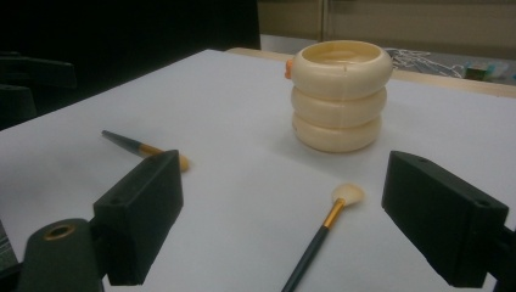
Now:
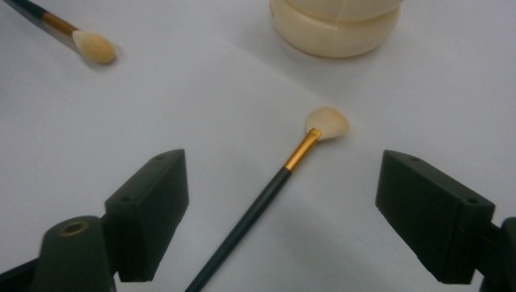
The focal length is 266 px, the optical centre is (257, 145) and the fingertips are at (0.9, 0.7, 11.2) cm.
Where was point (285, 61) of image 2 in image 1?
[308, 158]
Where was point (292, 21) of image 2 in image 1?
[310, 131]
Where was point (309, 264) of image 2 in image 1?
out of view
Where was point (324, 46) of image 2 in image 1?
[335, 145]
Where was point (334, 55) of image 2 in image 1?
[343, 150]
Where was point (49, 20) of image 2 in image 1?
[144, 148]
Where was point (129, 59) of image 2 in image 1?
[198, 167]
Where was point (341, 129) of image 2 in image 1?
[359, 197]
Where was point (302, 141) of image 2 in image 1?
[332, 208]
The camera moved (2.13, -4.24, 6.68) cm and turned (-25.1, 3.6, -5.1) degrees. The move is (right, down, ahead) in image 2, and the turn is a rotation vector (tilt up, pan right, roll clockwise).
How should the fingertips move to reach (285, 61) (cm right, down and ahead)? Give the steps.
Match in image 1: (308, 158)
Lens distortion: small
With the camera's turn undone = (308, 158) rotated by (25.1, -3.6, 5.1) degrees = (298, 41)
Shift in y = 41 − 61 = -20 px
Pixels from centre = 41 − 145 = -104 px
Depth = (focal length × move down − pixels from centre × move ahead) / shift = (266 × (-4.24) − (-104) × 6.68) / (-20) = (-1127.84 − (-694.72)) / (-20) = -433.12 / (-20) = 21.7 cm
Right of the camera = (x − centre x) × depth / focal length = (285 − 257) × 21.7 / 266 = 2.3 cm
Down from the camera = (y − centre y) × depth / focal length = (61 − 145) × 21.7 / 266 = -6.9 cm
From the fingertips = (right, down, depth) − fingertips = (2.3, -6.9, 21.7) − (0.9, 0.7, 11.2) = (1.4, -7.6, 10.5) cm
Would closing now pinch that exact spot? no
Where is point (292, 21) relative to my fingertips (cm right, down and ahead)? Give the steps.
Match in image 1: (310, 131)
Lens distortion: small
With the camera's turn undone = (310, 131) rotated by (25.1, -3.6, 5.1) degrees = (305, 9)
Shift in x = 305 − 292 = 13 px
Pixels from centre = 305 − 257 = 48 px
Depth = (focal length × move right − pixels from centre × move ahead) / shift = (266 × 2.13 − 48 × 6.68) / 13 = (566.58 − 320.64) / 13 = 245.94 / 13 = 18.9 cm
Right of the camera = (x − centre x) × depth / focal length = (292 − 257) × 18.9 / 266 = 2.5 cm
Down from the camera = (y − centre y) × depth / focal length = (21 − 145) × 18.9 / 266 = -8.8 cm
From the fingertips = (right, down, depth) − fingertips = (2.5, -8.8, 18.9) − (0.9, 0.7, 11.2) = (1.6, -9.5, 7.7) cm
Would closing now pinch that exact spot? no
